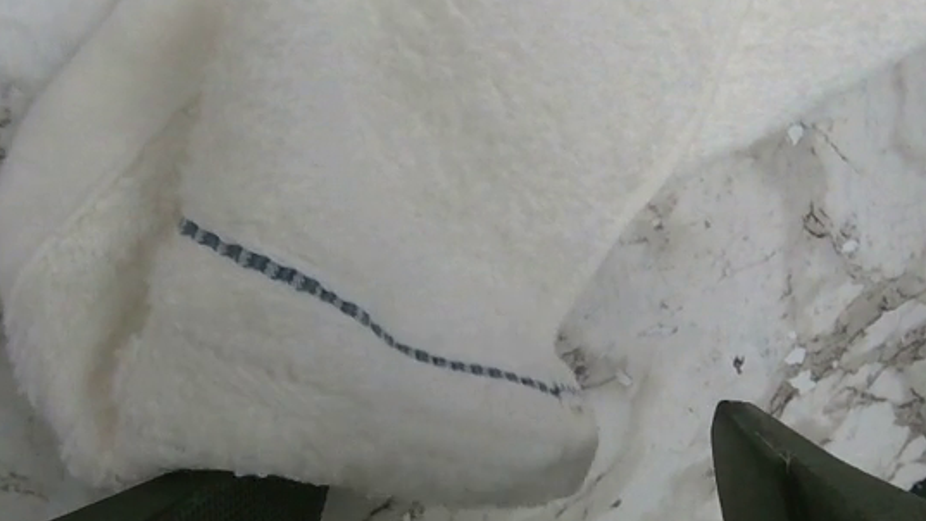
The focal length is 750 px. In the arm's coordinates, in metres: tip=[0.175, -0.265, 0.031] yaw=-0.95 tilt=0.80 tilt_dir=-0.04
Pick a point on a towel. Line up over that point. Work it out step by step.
Towel: at (359, 130)
Spot straight below the gripper: (520, 418)
Error right in the image ≈ -0.030 m
Error up in the image ≈ 0.056 m
Image right, in the arm's axes = (cos(yaw), sin(yaw)) = (cos(-0.95), sin(-0.95)) = (0.582, -0.813)
Image up, in the arm's axes = (-sin(yaw), cos(yaw)) = (0.813, 0.582)
Move = error right × image right + error up × image up = -0.030 × (0.582, -0.813) + 0.056 × (0.813, 0.582) = (0.028, 0.057) m
New position = tip + move = (0.175, -0.265) + (0.028, 0.057) = (0.203, -0.208) m
Distance to move = √(0.028² + 0.057²) = 0.064 m
Lined up before the move (within 0.02 m)? 0.064 ≥ 0.02, so no
